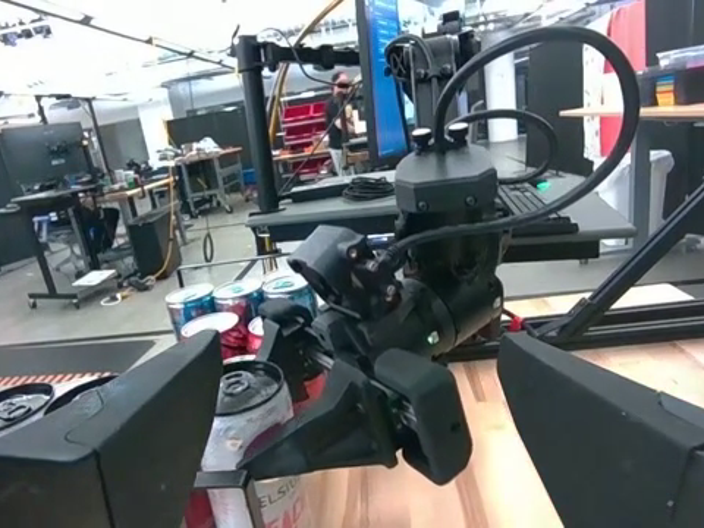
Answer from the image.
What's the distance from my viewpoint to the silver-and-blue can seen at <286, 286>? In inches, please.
19.3
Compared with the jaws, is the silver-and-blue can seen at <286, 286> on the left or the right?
left
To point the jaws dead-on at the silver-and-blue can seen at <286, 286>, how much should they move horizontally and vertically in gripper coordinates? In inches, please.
left: 1.7; down: 5.1
